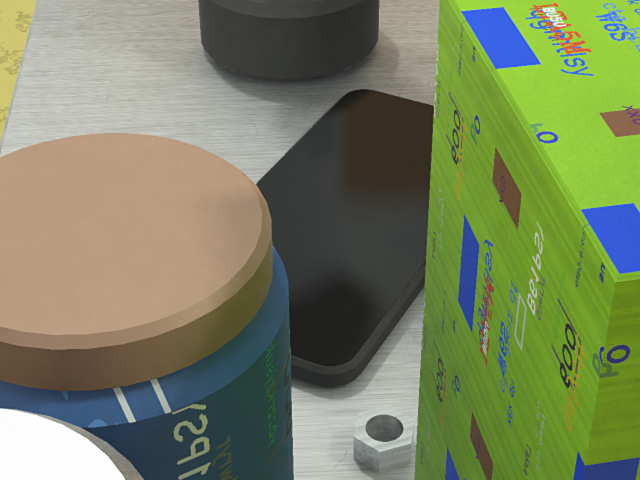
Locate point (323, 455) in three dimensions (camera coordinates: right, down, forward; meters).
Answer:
(0.001, 0.061, 0.368)

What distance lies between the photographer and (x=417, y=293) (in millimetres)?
421

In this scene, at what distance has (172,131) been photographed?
50.5cm

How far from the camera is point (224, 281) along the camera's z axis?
0.267 meters

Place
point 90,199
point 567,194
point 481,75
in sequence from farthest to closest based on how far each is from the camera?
point 90,199
point 481,75
point 567,194

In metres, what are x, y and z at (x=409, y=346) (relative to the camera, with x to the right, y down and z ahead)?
(0.028, 0.033, 0.404)

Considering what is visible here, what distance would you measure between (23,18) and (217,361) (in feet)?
5.574

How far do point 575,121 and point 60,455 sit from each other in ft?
0.335

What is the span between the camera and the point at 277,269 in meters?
0.299

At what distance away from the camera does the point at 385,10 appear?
58.4 cm

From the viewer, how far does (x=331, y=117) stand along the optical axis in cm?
49.6

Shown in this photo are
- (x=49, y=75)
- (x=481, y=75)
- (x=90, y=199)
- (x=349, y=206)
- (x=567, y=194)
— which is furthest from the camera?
(x=49, y=75)

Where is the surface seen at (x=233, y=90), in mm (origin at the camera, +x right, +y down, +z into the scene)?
(-35, -61, 529)

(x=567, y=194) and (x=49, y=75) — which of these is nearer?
(x=567, y=194)

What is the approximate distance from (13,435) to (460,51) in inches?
4.24

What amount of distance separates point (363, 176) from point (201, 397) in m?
0.208

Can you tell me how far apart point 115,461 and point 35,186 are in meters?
0.096

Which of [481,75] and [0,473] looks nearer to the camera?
[0,473]

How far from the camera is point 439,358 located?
0.295m

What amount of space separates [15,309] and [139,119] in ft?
0.850

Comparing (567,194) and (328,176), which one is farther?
(328,176)

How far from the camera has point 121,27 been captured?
57.3 cm

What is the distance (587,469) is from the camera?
20.5 cm
